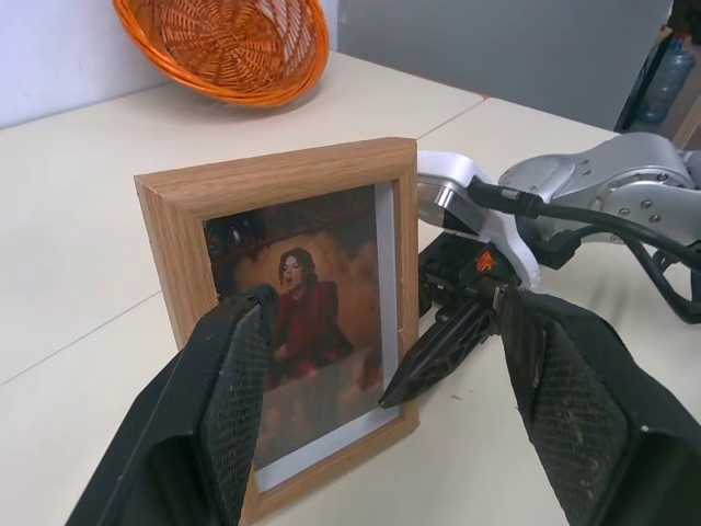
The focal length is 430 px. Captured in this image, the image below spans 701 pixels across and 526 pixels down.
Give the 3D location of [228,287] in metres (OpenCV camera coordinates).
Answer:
(-0.043, 0.008, 0.152)

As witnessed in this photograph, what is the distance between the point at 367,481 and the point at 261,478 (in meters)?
0.06

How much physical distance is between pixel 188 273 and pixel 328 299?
6.4 centimetres

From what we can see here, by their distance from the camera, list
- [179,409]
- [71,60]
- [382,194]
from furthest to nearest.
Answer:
1. [71,60]
2. [382,194]
3. [179,409]

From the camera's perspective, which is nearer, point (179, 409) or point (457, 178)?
point (179, 409)

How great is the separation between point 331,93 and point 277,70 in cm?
8.3

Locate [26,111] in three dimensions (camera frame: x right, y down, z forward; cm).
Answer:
(-38.5, -18.4, 50.7)

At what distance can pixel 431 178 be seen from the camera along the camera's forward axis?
0.22 metres

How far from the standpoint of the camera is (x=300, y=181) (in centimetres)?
15.2

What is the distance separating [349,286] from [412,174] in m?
0.06

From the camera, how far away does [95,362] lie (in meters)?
0.28

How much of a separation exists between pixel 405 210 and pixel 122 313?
0.773ft

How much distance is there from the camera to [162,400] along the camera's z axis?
0.06m

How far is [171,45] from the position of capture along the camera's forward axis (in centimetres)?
53.9

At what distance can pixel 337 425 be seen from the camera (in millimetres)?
217

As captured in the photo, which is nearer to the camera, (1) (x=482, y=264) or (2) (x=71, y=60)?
(1) (x=482, y=264)

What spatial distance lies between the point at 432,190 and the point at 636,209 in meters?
0.12

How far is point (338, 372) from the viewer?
0.20 m

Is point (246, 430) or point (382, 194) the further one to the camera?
point (382, 194)

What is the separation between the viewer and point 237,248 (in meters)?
0.15

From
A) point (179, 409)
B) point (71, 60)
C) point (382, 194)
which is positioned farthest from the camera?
point (71, 60)

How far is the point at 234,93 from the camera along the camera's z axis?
1.738 feet

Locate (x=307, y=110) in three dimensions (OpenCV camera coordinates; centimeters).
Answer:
(-5.8, -21.0, 58.1)
